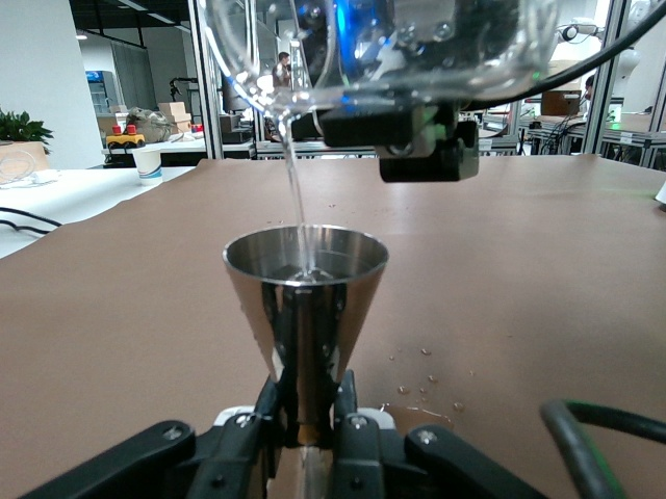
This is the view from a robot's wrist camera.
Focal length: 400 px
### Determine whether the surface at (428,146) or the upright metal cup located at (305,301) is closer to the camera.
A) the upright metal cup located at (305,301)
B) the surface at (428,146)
A

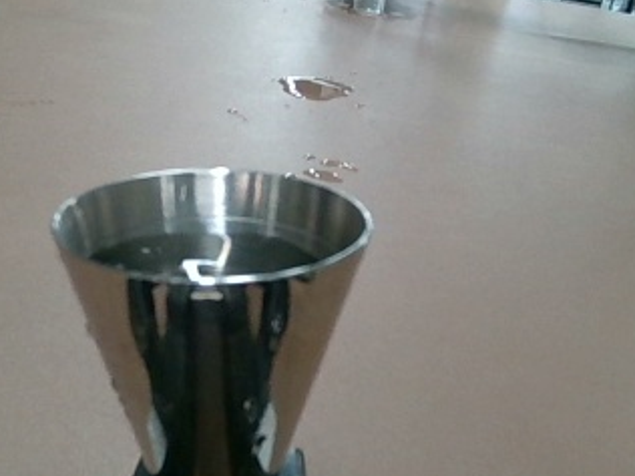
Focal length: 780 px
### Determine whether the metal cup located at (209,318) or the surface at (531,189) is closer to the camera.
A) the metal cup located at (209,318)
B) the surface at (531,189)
A

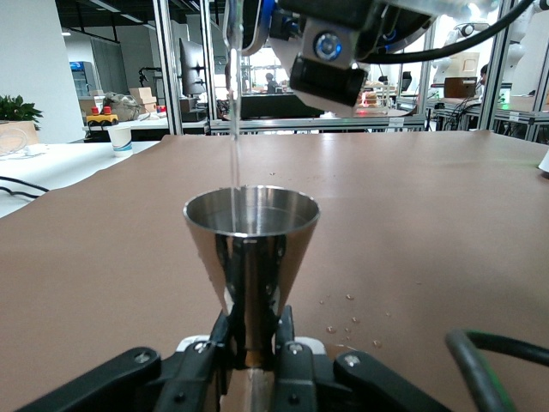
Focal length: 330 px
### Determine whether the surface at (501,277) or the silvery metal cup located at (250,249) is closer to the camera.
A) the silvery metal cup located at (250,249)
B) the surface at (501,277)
A

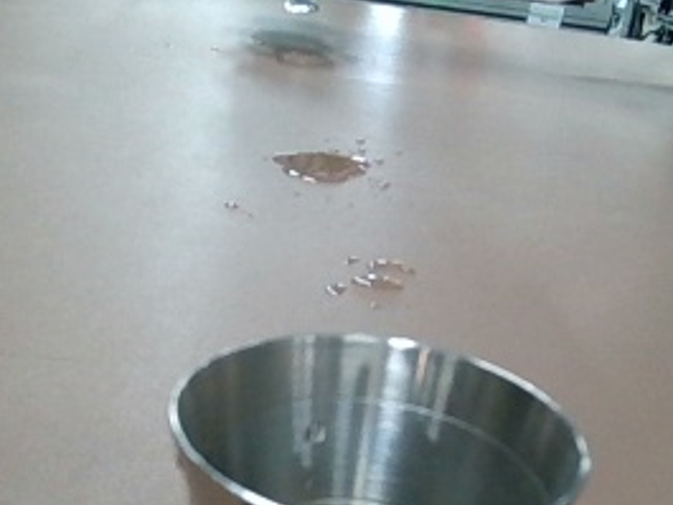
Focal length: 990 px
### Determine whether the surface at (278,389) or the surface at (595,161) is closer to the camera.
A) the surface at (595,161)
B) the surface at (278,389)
B

